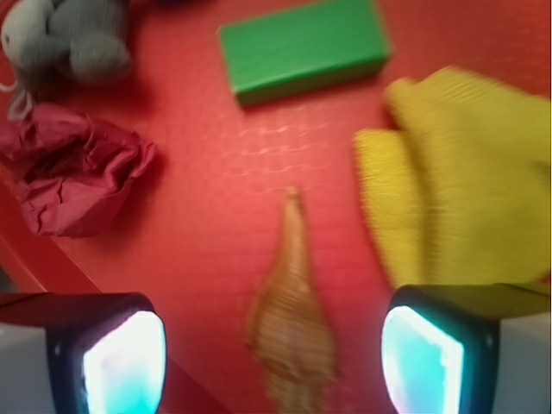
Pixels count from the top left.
Can you estimate how far the spot at pixel (x=395, y=74) is from the spot at pixel (x=106, y=270) in centimeters? Format: JSON
Answer: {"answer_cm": 18.1}
How far apart, point to point, are the spot at pixel (x=162, y=47) and the spot at pixel (x=134, y=121) in centimeters? Format: JSON
Answer: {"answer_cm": 4.4}
Give the depth of the spot at pixel (x=324, y=258) relative to the camera. Use centimeters. Format: JSON
Answer: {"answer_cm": 13.8}
What's the distance to the spot at pixel (x=371, y=122) from the camera position in centimeters? Format: JSON
Answer: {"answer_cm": 13.9}
Work out how far the spot at pixel (x=106, y=270) is from the camera's viewpoint. Use centimeters. Format: JSON
Answer: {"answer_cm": 14.7}
Depth to the spot at pixel (x=162, y=47), please. Use centimeters. Format: JSON
Answer: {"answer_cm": 15.1}
Measure the straight-line distance from the spot at pixel (x=371, y=122) to the spot at pixel (x=235, y=390). Use centimeters. Format: JSON
Answer: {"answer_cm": 15.0}
